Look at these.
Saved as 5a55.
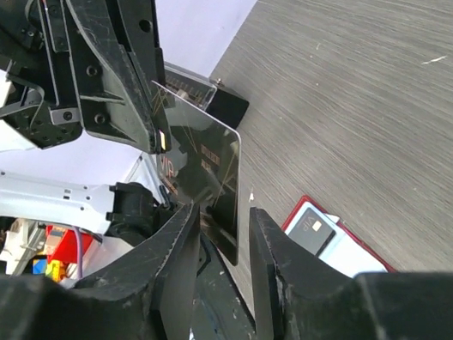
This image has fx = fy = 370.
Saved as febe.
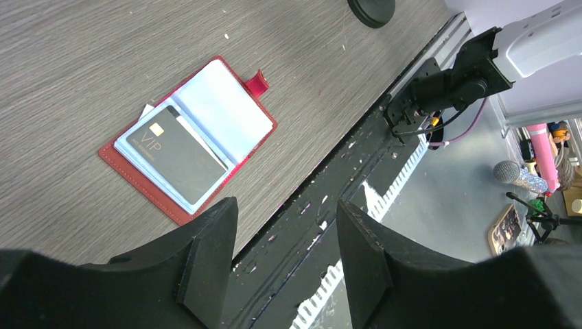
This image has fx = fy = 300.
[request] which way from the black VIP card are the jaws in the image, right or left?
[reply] Right.
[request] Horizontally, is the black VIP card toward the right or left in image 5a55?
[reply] Right.
